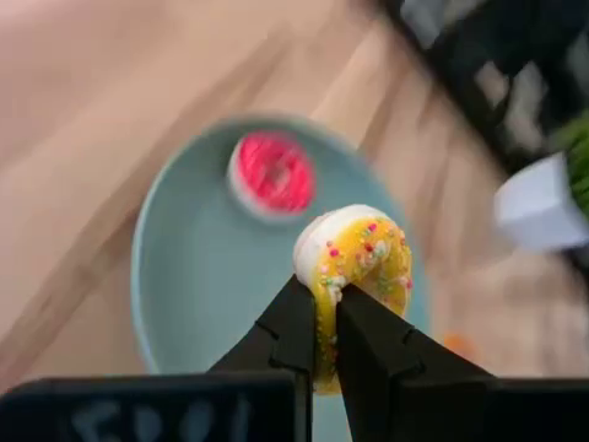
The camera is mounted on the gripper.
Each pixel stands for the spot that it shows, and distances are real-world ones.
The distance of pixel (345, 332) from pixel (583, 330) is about 53.2 centimetres.
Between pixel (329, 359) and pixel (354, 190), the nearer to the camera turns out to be pixel (329, 359).
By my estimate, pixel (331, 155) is 24.8 centimetres from the camera.
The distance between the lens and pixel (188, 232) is 17.4 centimetres.
